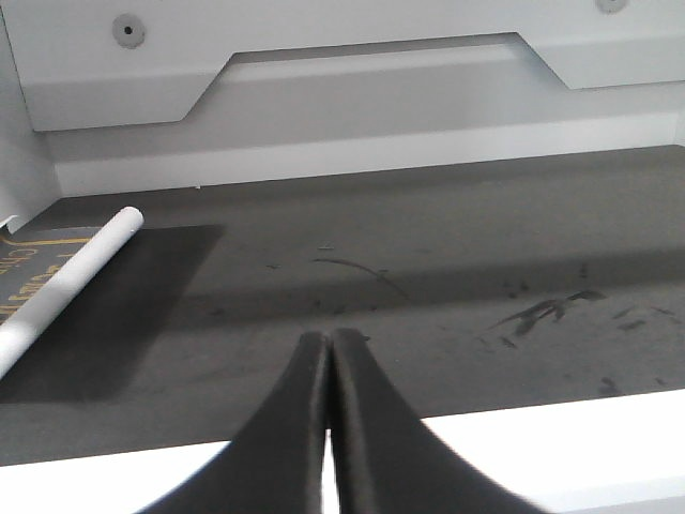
dark mat (x, y): (x=119, y=311)
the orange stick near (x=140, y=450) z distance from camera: not in frame
dark countertop position in the image: (x=450, y=322)
